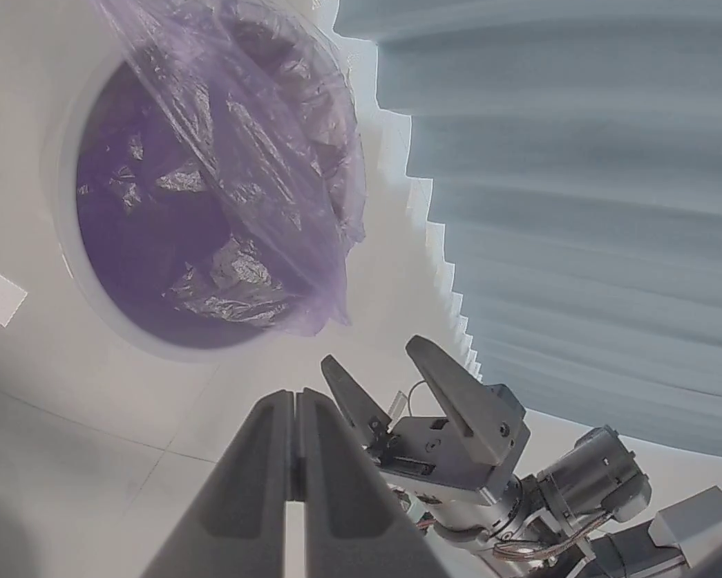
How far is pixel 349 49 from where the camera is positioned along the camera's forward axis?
588 millimetres

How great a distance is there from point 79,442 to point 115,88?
45.7 centimetres

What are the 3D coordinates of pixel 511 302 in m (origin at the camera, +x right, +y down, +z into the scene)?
(0.512, 0.057, 1.215)

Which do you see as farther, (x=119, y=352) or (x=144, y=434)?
(x=144, y=434)

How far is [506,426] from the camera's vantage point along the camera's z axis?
0.179 m

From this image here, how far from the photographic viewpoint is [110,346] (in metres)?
0.376

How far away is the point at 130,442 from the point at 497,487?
1.572ft

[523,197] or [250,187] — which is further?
[523,197]

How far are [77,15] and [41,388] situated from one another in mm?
425

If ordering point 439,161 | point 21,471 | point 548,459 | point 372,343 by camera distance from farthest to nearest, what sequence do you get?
point 548,459 > point 372,343 > point 439,161 > point 21,471

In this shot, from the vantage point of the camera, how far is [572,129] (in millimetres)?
601

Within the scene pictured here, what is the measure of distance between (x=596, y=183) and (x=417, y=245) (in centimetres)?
51.8

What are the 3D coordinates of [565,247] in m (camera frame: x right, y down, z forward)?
(0.514, -0.085, 0.855)

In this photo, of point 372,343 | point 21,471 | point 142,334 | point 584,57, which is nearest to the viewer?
point 142,334

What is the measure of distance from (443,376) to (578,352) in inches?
54.20

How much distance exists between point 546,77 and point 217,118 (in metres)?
0.547

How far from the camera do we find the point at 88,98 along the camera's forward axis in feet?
0.379

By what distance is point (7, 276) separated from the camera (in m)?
0.252

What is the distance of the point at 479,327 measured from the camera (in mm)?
1525

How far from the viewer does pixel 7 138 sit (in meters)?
0.214

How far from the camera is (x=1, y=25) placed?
0.540 ft

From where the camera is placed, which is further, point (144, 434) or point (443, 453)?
point (144, 434)

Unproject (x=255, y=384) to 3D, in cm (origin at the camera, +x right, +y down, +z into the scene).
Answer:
(-18.2, 17.5, 62.2)
